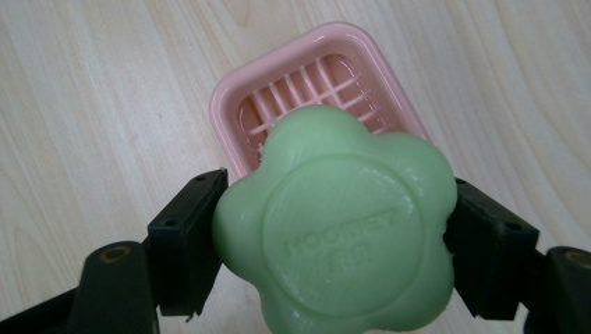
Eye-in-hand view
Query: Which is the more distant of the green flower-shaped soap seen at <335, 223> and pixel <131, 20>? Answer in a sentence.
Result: Comparing the green flower-shaped soap seen at <335, 223> with pixel <131, 20>, the object at greater depth is pixel <131, 20>.
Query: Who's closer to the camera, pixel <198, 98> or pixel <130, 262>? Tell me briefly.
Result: Depth-wise, of pixel <198, 98> and pixel <130, 262>, the nearer is pixel <130, 262>.
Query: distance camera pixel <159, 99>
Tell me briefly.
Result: The range from the camera to pixel <159, 99> is 17.5 centimeters.
